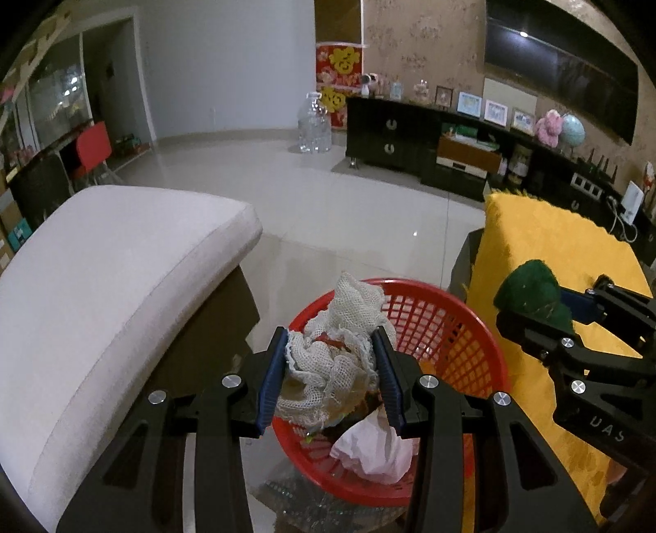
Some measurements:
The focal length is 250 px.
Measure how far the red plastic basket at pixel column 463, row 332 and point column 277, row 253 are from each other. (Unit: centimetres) 75.5cm.
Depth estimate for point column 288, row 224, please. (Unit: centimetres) 102.2cm.
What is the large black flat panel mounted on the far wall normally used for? Watching shows and videos
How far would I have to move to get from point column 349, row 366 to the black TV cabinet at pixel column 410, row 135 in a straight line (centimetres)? 132.4cm.
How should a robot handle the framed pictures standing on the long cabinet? Grip gently by the frame edges
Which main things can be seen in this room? A red basket, a cream knitted cloth, robot grippers, a white cushioned seat, a yellow-covered seat, a black cabinet, picture frames and a wall-mounted TV are in view.
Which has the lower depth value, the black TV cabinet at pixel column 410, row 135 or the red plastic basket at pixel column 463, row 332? The red plastic basket.
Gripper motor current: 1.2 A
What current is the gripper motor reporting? 1.2 A
